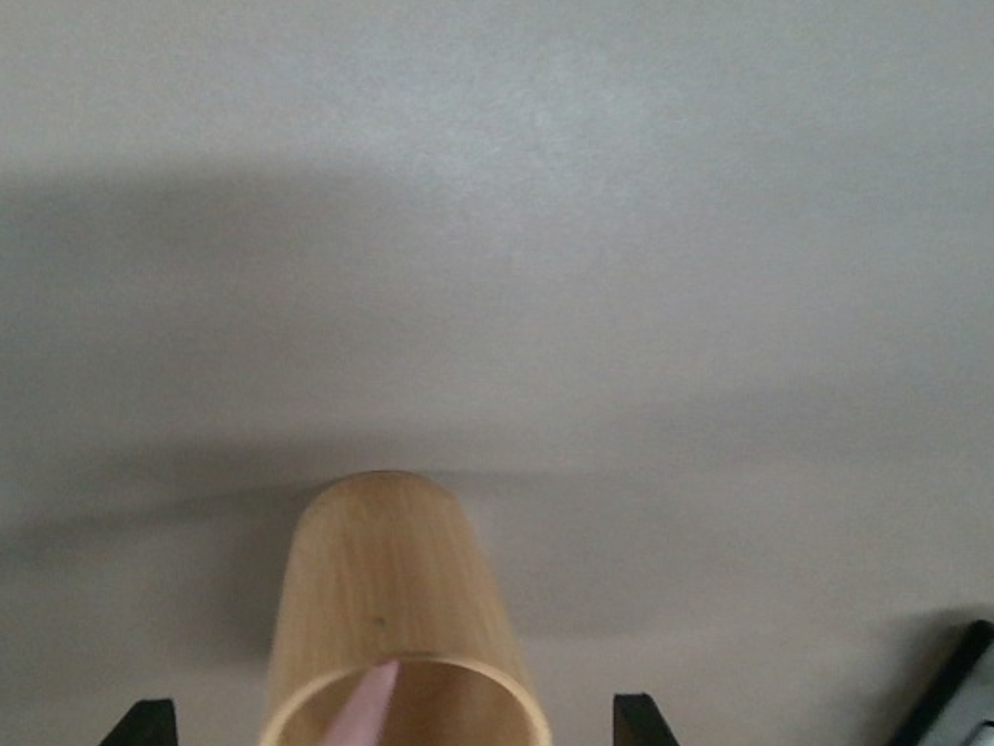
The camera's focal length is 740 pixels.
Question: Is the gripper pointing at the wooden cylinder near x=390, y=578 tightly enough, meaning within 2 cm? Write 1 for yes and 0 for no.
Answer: 1

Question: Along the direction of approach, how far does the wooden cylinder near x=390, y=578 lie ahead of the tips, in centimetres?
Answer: 7.7

